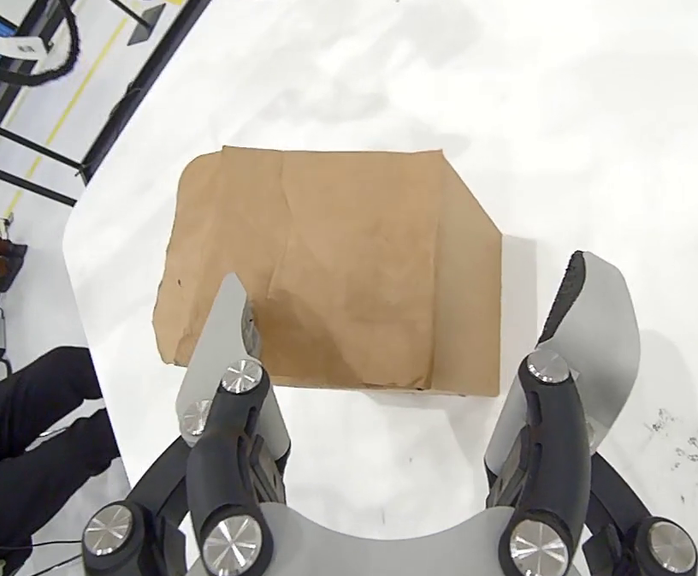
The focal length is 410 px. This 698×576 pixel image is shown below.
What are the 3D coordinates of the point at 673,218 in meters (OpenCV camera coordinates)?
(0.137, -0.029, 0.155)

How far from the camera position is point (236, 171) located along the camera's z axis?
158 mm

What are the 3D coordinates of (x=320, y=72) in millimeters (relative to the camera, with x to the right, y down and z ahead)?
(-28, -173, 326)

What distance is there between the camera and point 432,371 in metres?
0.125

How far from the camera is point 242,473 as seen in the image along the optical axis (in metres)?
0.074

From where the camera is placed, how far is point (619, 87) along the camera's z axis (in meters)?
0.181

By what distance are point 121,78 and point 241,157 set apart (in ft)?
7.714

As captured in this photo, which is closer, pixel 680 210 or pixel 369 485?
pixel 680 210

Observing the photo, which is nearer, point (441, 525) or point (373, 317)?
point (373, 317)

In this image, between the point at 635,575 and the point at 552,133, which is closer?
the point at 635,575

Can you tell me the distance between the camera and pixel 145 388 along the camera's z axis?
34.7 cm

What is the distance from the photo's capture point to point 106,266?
17.17 inches

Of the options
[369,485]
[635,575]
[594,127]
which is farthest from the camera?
[369,485]

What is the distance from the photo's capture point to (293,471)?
0.244 metres

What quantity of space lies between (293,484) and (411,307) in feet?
0.544

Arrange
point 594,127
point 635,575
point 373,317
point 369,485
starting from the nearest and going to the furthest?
point 635,575 → point 373,317 → point 594,127 → point 369,485

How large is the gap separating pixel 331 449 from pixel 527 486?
182mm

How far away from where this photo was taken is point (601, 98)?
7.28 inches

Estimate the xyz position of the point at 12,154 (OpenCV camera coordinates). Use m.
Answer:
(-1.935, -0.763, 2.476)

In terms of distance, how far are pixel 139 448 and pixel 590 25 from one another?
41.2cm

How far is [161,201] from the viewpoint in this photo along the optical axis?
1.361ft

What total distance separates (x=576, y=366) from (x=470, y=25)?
0.251 metres

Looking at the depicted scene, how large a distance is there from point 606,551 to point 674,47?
0.222 metres
